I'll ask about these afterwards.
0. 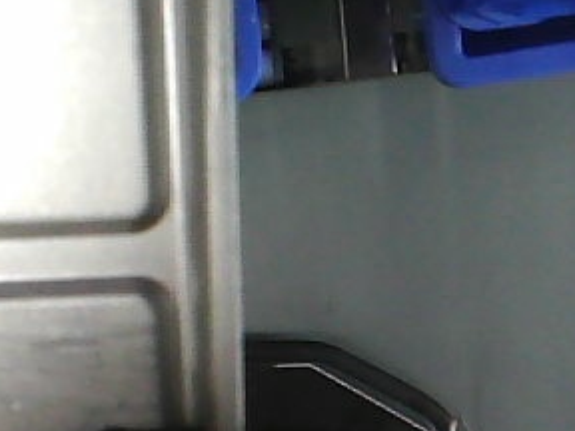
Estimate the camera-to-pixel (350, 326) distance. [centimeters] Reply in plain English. About 95.8 cm from the camera.
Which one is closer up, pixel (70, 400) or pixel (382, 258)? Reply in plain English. Pixel (70, 400) is the nearer one.
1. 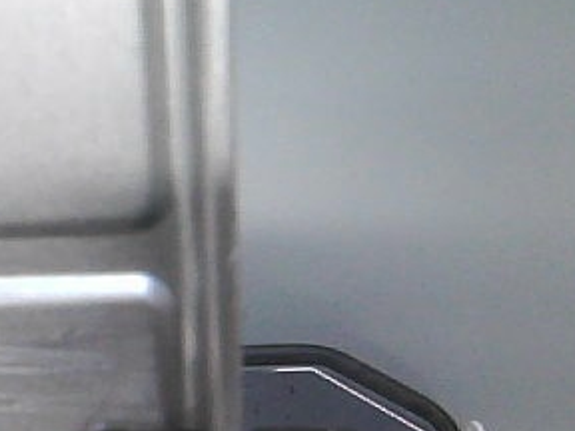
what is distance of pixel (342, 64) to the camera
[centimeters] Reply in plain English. Looks like 93.4 cm.
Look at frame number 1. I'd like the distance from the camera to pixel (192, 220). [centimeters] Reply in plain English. Roughly 12.1 cm from the viewpoint.
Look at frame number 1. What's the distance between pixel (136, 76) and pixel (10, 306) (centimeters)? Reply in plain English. ~3.3 cm
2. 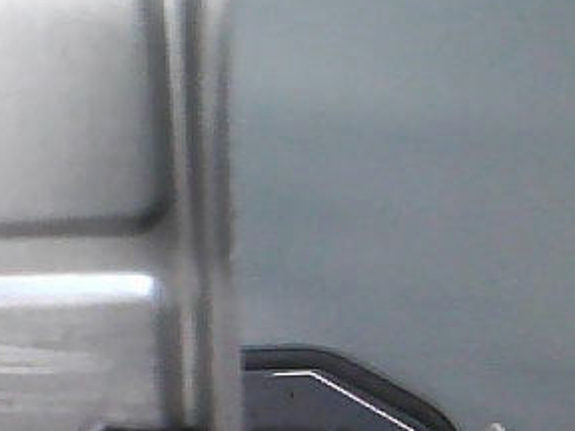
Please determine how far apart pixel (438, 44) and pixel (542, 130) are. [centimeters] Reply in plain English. Roughly 13.1 cm.
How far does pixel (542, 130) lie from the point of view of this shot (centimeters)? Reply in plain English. The depth is 97.1 cm.
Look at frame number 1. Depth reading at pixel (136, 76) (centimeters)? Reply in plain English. Somewhere near 11.7 cm.
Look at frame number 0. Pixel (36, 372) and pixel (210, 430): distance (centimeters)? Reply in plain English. About 2.3 cm apart.
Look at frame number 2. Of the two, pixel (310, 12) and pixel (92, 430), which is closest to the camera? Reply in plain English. I'd say pixel (92, 430).
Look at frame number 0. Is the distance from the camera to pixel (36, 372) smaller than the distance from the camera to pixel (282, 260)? Yes
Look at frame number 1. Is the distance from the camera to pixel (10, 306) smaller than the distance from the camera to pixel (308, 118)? Yes
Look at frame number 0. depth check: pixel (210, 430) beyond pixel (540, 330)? No
